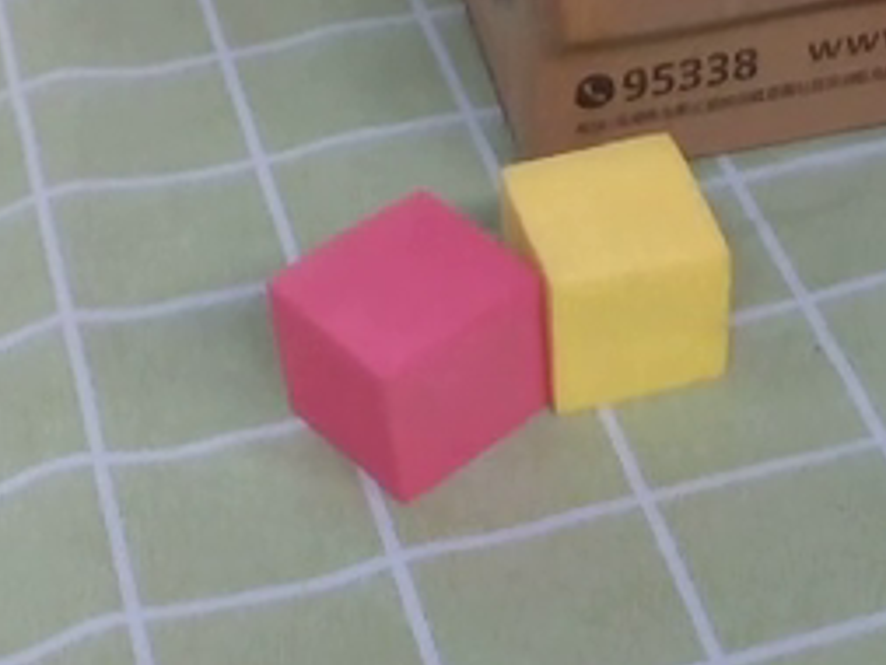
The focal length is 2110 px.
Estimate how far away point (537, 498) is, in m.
0.41
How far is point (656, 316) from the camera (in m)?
0.41
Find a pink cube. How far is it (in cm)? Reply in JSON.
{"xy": [407, 320], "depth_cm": 39.2}
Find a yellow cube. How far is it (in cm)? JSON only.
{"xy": [611, 222], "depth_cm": 40.9}
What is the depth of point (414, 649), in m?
0.39
